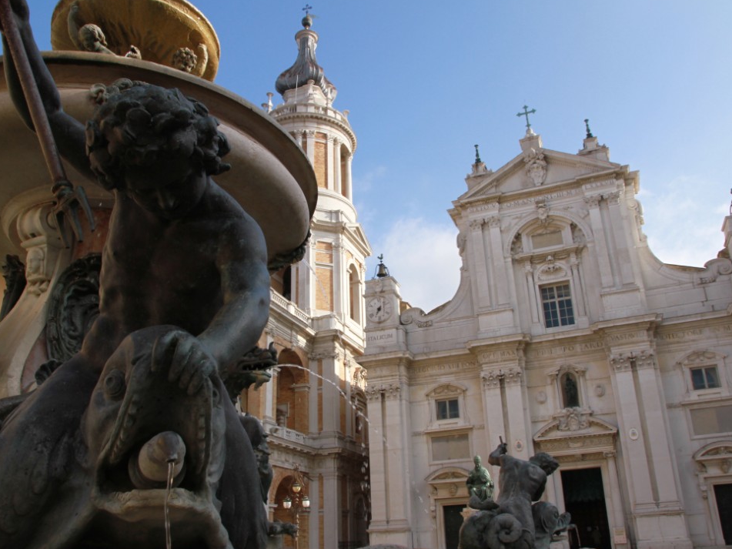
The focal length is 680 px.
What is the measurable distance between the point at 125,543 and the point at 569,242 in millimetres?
27217

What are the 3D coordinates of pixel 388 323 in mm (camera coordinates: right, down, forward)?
(937, 2069, 28238)

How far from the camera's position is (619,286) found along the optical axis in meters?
25.7

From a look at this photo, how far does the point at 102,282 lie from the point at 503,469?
7621 millimetres

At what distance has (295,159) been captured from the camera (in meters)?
4.05

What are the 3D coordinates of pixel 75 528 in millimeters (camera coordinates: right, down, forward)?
(-795, 696, 1832)

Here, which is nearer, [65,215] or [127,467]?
[127,467]

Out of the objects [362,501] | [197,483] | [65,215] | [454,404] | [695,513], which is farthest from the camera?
[362,501]

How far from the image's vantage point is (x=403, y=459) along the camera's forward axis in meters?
25.6

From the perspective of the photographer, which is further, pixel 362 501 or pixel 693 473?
pixel 362 501

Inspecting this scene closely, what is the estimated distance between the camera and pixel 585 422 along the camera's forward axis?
24.1m

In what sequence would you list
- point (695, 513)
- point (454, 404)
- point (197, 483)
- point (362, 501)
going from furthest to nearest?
1. point (362, 501)
2. point (454, 404)
3. point (695, 513)
4. point (197, 483)

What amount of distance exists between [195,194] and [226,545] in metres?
1.05

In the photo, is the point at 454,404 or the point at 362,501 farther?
the point at 362,501

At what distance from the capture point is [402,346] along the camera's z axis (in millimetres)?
27606

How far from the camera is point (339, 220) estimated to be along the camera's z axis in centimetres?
3443

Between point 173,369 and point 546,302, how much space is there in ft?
87.2

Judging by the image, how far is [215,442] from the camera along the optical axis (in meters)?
1.80

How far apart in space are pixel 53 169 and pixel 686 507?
24.1 meters

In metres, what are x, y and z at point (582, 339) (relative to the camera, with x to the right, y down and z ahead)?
(8.15, 2.47, 25.39)

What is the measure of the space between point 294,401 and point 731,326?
17.5m

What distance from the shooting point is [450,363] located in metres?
26.9

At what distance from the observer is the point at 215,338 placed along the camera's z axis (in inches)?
72.4
